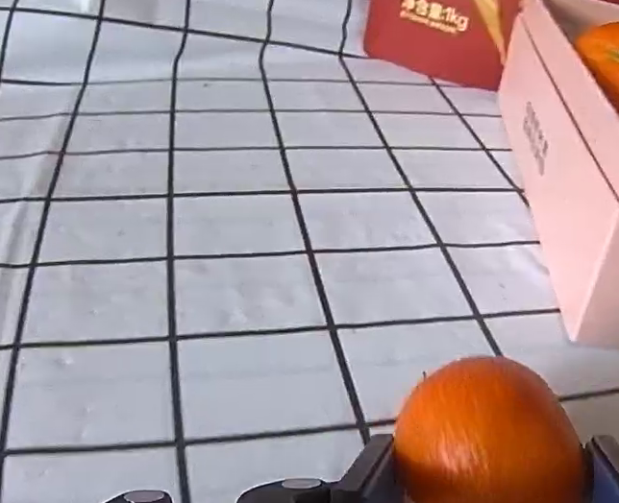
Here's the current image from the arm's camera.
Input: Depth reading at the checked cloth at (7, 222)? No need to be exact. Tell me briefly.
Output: Depth: 248 millimeters.
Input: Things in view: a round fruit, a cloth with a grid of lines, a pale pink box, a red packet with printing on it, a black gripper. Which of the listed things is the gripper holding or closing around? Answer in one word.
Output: Fruit
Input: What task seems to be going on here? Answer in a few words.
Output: Picking up or moving an orange
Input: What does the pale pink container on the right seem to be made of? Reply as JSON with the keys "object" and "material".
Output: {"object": "pale pink container", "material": "cardboard"}
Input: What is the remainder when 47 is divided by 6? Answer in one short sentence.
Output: The remainder is 5.
